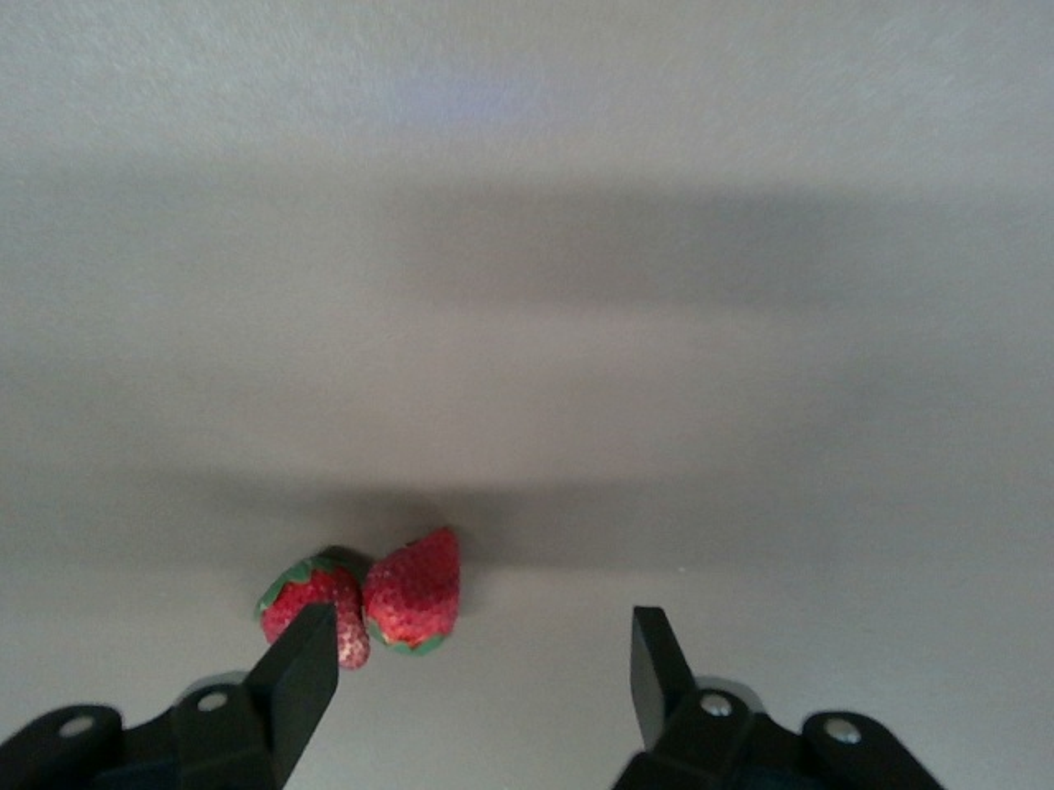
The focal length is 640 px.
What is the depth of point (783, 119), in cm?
16.7
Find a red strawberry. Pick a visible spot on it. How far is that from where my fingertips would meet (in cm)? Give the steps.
Where the fingertips would meet: at (489, 629), depth ≈ 16.4 cm
Red strawberry: at (412, 588), depth ≈ 19.2 cm
Ahead = object depth - fingertip depth = 19.2 - 16.4 = 2.8 cm
Right of the fingertips ≈ -2.5 cm
Down from the fingertips ≈ -0.2 cm
Distance = sqrt(ahead^2 + right^2 + down^2) = sqrt(2.8^2 + (-2.5)^2 + (-0.2)^2) = 3.8 cm
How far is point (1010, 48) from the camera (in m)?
0.16
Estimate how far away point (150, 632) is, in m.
0.22
